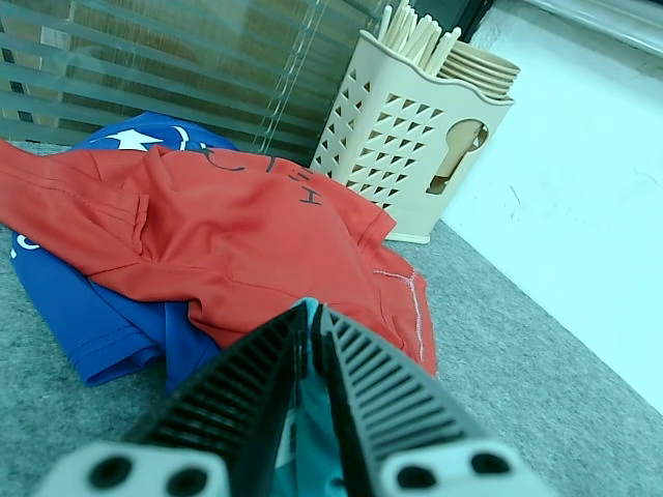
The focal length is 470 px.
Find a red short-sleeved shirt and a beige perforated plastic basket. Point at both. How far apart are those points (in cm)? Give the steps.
Red short-sleeved shirt: at (228, 238), depth ≈ 27.2 cm
Beige perforated plastic basket: at (404, 134), depth ≈ 40.7 cm
Difference across the image ≈ 15.5 cm
Depth difference = 40.7 − 27.2 = 13.5 cm
Distance = √(difference across the image² + depth difference²) = √(15.5² + 13.5²) = 20.6 cm
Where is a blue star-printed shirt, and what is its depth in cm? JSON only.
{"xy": [92, 325], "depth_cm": 21.3}
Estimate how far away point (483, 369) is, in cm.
36.0
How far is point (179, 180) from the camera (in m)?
0.28
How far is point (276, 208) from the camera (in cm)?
30.9
